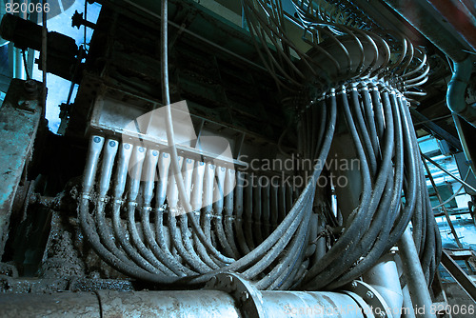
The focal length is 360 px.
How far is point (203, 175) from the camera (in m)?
3.807
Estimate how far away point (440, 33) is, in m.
2.667
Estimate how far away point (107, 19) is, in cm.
409.5
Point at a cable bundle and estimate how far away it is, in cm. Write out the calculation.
Position in the image: (379, 187)
Edge pixels: (364, 272), (386, 86)
Apparent span = sqrt((386 - 364)^2 + (272 - 86)^2) = 187 px
Physical span ≈ 150.0 cm
Distance from the camera = focal length * physical span / apparent span = 360 * 150.0 / 187 = 288.8 cm
